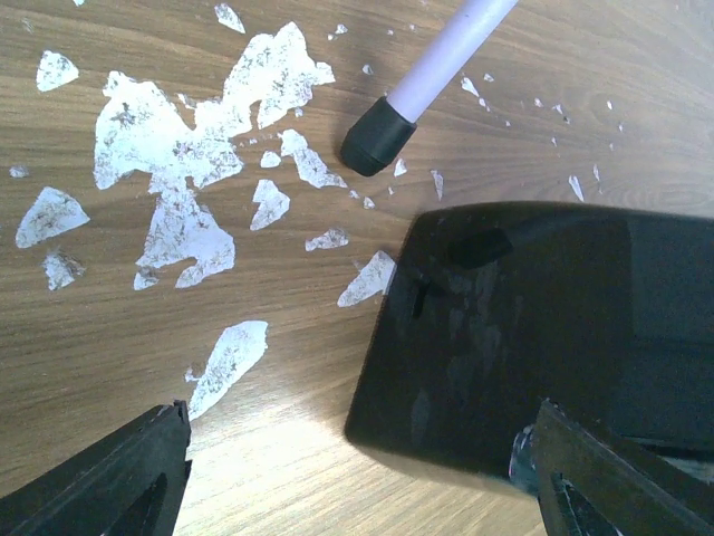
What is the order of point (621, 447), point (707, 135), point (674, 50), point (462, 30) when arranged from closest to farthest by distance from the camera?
1. point (621, 447)
2. point (462, 30)
3. point (674, 50)
4. point (707, 135)

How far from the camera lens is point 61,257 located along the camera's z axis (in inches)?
4.42

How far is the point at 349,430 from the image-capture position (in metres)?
0.162

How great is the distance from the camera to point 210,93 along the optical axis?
139 millimetres

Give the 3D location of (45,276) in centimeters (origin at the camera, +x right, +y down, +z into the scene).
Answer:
(-7.9, 0.1, 11.0)

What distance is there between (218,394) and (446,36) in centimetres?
13.4

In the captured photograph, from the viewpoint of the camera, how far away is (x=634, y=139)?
0.351 meters

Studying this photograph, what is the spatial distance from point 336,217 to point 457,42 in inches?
2.81

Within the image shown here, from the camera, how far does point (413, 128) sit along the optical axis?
15.4 centimetres

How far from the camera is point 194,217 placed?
13.4 centimetres

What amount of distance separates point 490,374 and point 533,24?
0.233m

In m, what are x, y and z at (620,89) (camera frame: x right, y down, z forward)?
(0.208, -0.143, 0.340)

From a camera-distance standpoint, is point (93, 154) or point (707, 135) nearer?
point (93, 154)

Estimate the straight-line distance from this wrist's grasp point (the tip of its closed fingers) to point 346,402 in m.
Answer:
0.072

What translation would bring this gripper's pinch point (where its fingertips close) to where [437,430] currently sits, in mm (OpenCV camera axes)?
(25, 15, 41)

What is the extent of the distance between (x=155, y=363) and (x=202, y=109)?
0.079 meters

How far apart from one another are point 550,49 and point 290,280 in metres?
0.238

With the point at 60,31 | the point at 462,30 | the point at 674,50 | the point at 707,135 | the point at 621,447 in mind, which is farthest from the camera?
the point at 707,135

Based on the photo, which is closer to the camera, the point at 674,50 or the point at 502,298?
the point at 502,298

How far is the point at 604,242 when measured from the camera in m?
0.131

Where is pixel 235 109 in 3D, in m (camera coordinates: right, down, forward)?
(-0.039, -0.054, 0.144)

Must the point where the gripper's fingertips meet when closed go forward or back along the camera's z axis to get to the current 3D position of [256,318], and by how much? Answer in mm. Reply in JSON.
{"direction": "forward", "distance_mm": 50}

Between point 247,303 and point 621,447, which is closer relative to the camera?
point 621,447

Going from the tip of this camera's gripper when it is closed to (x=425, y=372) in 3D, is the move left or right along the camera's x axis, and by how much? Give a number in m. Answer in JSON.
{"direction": "right", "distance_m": 0.023}

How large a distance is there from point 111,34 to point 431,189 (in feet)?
0.435

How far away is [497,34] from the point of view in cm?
23.8

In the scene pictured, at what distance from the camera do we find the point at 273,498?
14.5 cm
